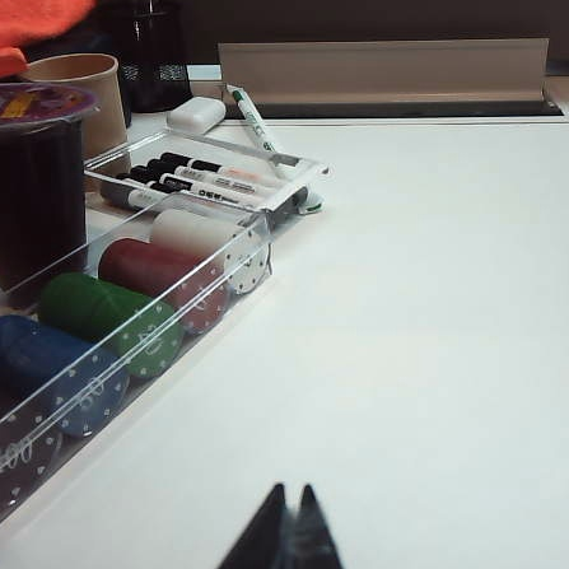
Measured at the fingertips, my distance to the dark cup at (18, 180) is 0.269 meters.
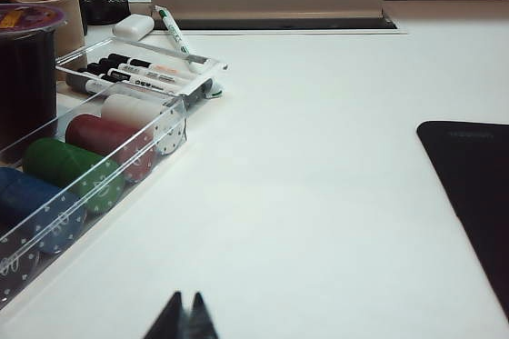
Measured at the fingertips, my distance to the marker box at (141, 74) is 0.374 meters.
